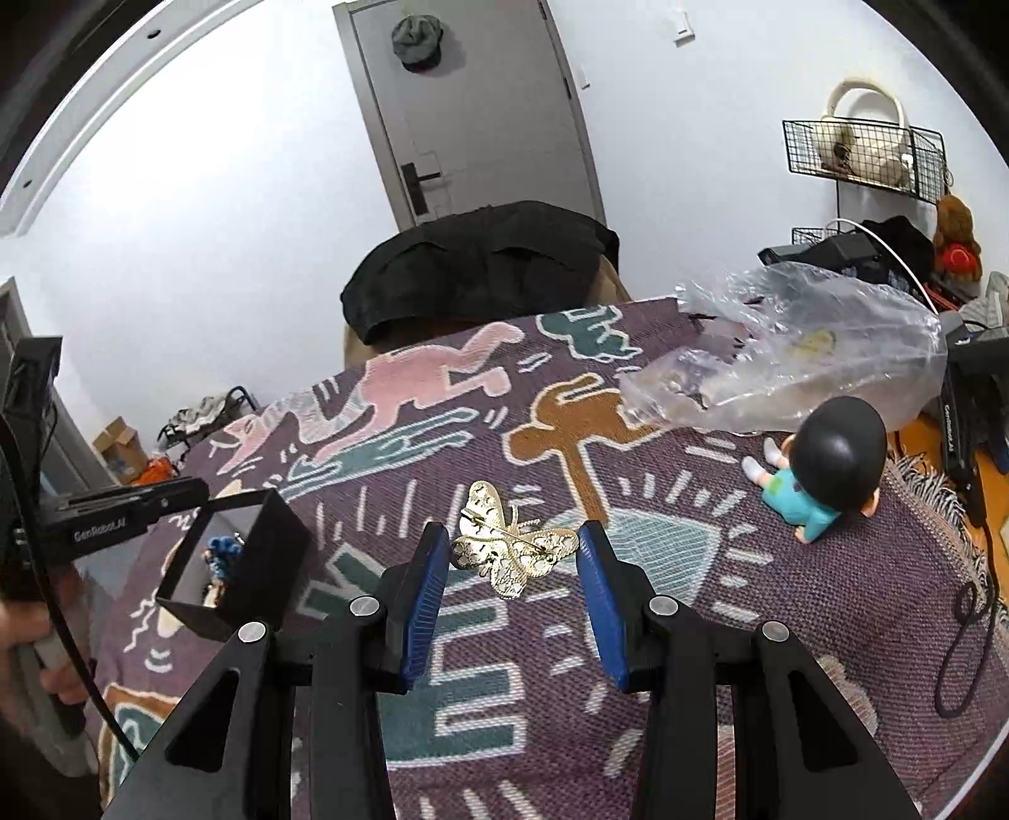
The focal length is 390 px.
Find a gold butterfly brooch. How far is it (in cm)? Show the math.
Pixel: (489, 545)
Edge pixels: (460, 519), (549, 571)
Span in the image = sqrt((549 - 460)^2 + (571 - 519)^2) = 103 px
Actual span: about 3.4 cm
Depth = focal length * actual span / span in the image = 390 * 3.4 / 103 = 12.9 cm
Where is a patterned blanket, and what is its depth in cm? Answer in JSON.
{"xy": [516, 724], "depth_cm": 15.5}
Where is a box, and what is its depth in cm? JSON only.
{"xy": [257, 593], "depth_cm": 21.5}
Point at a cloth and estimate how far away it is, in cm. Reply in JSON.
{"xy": [513, 260], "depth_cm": 60.1}
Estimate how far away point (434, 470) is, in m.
0.331
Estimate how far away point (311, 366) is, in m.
1.690
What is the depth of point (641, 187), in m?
1.130
